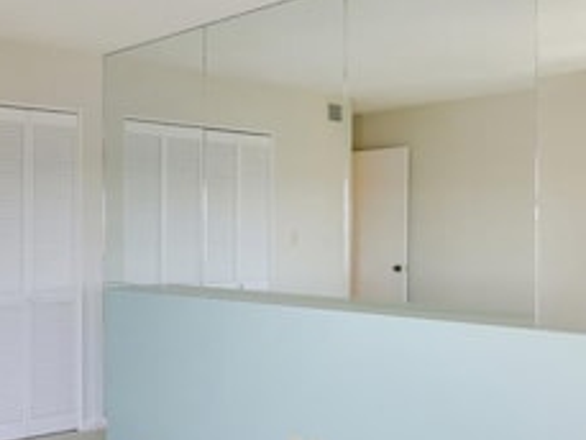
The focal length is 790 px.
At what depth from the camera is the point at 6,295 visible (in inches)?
187

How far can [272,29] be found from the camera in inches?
180

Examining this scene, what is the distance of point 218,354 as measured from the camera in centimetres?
426

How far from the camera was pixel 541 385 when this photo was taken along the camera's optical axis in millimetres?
3161

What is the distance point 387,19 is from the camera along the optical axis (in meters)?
4.15

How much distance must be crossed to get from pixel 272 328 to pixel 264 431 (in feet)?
1.69

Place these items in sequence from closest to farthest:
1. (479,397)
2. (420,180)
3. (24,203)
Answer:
1. (479,397)
2. (420,180)
3. (24,203)

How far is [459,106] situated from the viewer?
3905mm

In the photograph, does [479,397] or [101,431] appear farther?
[101,431]

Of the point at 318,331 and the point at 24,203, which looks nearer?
the point at 318,331

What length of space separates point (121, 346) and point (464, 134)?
2.35 metres

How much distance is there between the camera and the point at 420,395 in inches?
136

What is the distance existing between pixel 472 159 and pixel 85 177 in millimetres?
2583

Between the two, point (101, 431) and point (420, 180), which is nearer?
point (420, 180)

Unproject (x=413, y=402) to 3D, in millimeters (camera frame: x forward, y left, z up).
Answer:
(3484, -465, -762)

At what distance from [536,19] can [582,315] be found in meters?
1.21

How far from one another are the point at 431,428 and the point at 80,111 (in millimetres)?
3092

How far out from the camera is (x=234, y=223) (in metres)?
4.84

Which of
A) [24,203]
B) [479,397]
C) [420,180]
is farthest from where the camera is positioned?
[24,203]

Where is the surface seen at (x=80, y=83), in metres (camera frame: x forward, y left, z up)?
(5.22, 1.44, 0.94)

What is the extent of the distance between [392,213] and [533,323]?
0.92m

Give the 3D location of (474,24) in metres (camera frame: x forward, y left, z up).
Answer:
(3.95, -0.78, 0.89)

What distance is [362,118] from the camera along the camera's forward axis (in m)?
4.17
